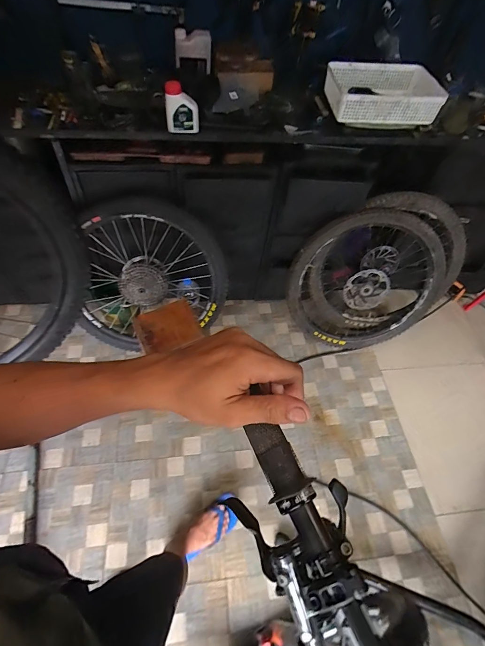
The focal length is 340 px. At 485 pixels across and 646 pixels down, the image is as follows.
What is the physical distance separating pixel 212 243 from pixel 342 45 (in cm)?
82.1

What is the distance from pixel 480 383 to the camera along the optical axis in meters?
1.595

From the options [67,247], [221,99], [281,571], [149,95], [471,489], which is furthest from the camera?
[471,489]

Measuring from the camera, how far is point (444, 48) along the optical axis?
1.202 meters

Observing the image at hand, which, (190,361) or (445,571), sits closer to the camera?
(190,361)

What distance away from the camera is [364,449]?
4.616 ft

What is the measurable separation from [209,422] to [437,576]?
4.556 feet

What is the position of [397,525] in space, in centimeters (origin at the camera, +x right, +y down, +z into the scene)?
(57.0, 74.1, 127.9)

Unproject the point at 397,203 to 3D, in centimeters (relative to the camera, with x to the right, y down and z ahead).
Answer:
(60.8, -47.2, 131.6)

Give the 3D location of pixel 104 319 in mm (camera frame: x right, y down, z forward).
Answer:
(-612, -17, 1484)

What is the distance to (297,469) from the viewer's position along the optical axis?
0.274 meters

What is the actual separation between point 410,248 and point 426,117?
0.525 meters

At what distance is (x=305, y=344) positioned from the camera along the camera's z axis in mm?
1612

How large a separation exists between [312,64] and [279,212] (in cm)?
52.9

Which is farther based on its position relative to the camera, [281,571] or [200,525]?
[200,525]

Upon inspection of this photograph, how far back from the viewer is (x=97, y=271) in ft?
4.354

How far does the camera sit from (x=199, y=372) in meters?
0.287

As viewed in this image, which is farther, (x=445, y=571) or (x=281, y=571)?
(x=445, y=571)

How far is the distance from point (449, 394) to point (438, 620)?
0.827 metres

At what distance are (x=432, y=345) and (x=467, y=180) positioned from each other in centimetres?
75.9

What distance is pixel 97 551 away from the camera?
1.142 m

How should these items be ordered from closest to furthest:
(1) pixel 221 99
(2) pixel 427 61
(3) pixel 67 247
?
(3) pixel 67 247
(1) pixel 221 99
(2) pixel 427 61

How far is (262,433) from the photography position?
29.2cm
